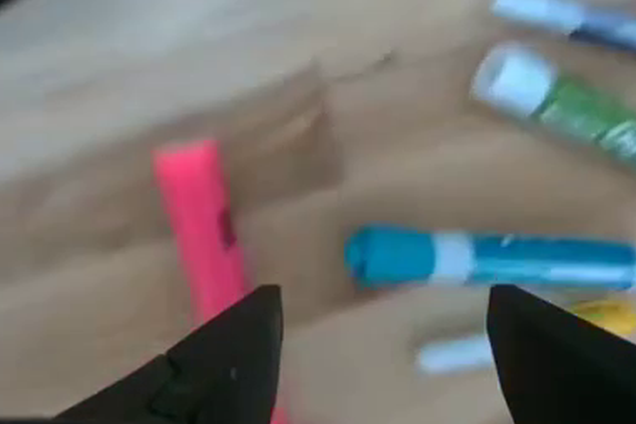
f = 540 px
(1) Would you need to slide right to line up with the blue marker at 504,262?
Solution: Yes
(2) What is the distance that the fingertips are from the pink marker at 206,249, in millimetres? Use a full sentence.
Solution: Distance from the claw tips to the pink marker at 206,249 is estimated at 81 mm.
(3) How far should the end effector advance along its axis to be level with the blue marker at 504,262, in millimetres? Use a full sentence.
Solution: The fingertips would come level with the blue marker at 504,262 after a forward move of 73 mm.
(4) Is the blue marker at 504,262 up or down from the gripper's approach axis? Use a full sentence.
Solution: To aim directly at the blue marker at 504,262, the end effector must shift, in its own frame, down.
